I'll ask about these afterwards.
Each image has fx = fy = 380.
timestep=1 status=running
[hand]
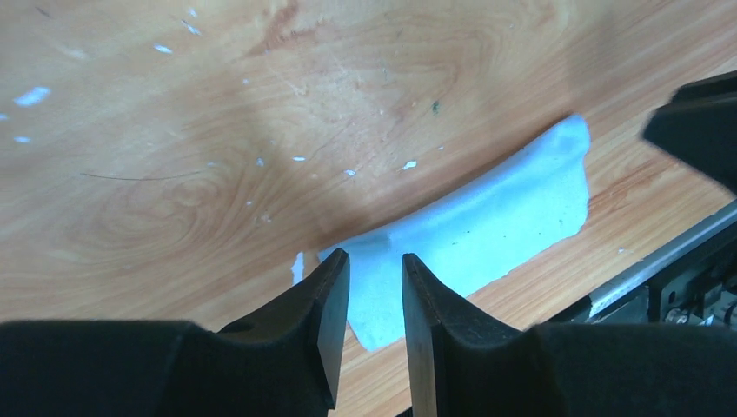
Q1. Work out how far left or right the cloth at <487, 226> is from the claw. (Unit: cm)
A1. right: 5.5

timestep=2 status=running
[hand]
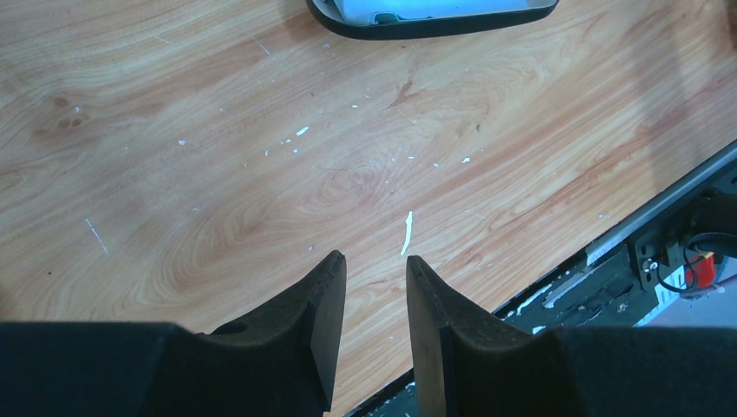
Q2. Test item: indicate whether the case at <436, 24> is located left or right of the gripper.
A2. right

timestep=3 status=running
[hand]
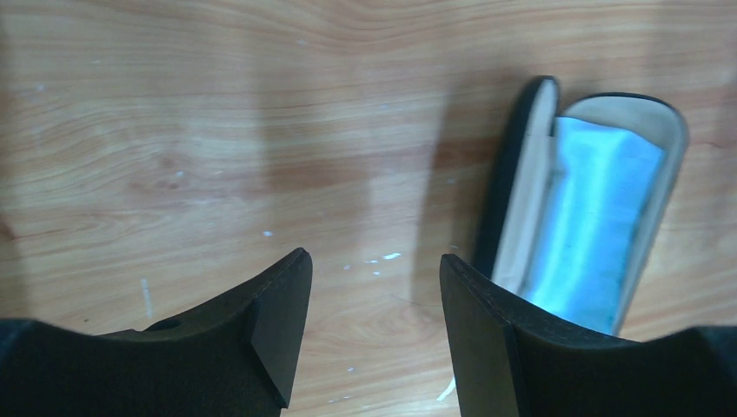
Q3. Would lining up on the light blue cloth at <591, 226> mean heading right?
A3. Yes.

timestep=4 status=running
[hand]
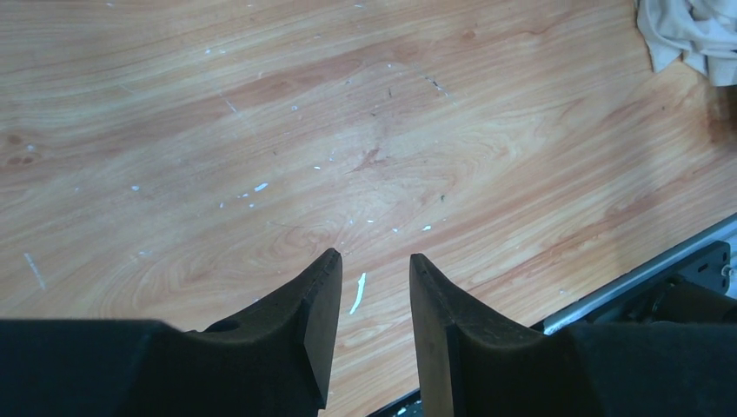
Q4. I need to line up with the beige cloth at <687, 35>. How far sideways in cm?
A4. right: 24.8

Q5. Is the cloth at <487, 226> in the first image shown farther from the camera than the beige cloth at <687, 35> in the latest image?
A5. No.

